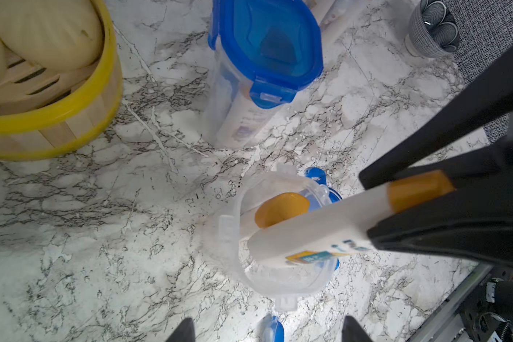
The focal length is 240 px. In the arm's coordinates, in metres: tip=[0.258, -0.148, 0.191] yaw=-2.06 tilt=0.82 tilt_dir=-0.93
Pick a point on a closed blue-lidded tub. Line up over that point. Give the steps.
Closed blue-lidded tub: pixel (265, 38)
Going straight down, the gripper lands at: (191, 283)
Offset right in the picture: about 0.017 m
Offset up in the picture: about 0.164 m
Picture right, in the arm's axes = (cos(yaw), sin(yaw)) = (cos(-2.06), sin(-2.06)) = (-0.470, -0.883)
Picture up, in the arm's axes = (-sin(yaw), cos(yaw)) = (0.883, -0.470)
Move = offset right * picture right + offset up * picture up = 0.017 * (-0.470, -0.883) + 0.164 * (0.883, -0.470) = (0.137, -0.092) m
Target = tip + move = (0.258, -0.148) + (0.137, -0.092) = (0.395, -0.240) m
Length of the move = sqrt(0.137^2 + (-0.092)^2) = 0.165 m
Lined up before moving (within 0.02 m)? 0.165 >= 0.02, so no
